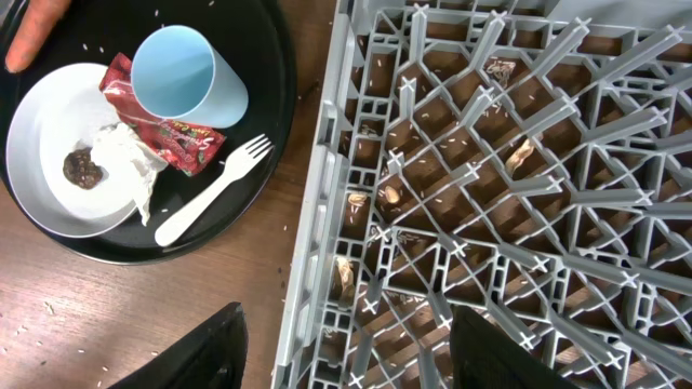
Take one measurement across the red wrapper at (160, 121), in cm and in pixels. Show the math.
Physical span ≈ 12.6 cm
Edges: (105, 76), (209, 160)
Span in pixels = √((209 − 105)² + (160 − 76)²) = 134 px
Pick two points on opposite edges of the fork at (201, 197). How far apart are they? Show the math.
Physical span ≈ 16.1 cm
Edges: (156, 241), (266, 137)
Span in pixels = √((266 − 156)² + (241 − 137)²) = 151 px
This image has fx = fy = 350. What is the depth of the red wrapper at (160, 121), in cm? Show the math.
Distance from the camera = focal length × physical span ÷ span in pixels = 350 × 12.6 ÷ 134 = 32.9 cm
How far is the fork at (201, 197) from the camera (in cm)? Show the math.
Distance from the camera = focal length × physical span ÷ span in pixels = 350 × 16.1 ÷ 151 = 37.3 cm
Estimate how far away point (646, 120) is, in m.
0.227
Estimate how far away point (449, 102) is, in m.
0.318
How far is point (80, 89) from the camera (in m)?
0.388
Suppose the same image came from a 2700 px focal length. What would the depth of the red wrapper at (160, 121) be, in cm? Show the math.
Distance from the camera = focal length × physical span ÷ span in pixels = 2700 × 12.6 ÷ 134 = 253.9 cm
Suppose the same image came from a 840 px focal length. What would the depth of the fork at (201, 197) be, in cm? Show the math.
Distance from the camera = focal length × physical span ÷ span in pixels = 840 × 16.1 ÷ 151 = 89.6 cm
